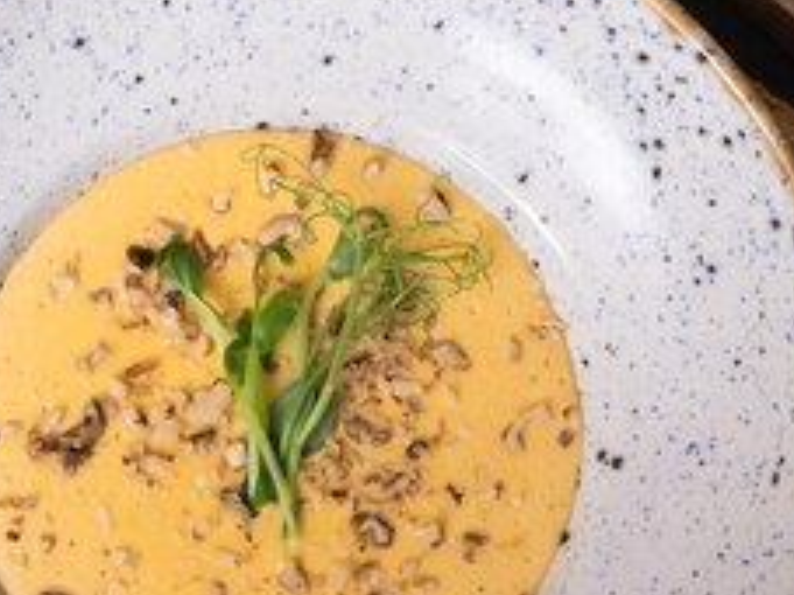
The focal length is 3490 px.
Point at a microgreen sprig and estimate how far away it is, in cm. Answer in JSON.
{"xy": [316, 316], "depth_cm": 80.2}
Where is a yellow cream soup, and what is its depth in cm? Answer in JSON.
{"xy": [173, 456], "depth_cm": 80.2}
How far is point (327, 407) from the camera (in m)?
0.79
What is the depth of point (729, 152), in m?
0.77
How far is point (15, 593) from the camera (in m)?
0.80
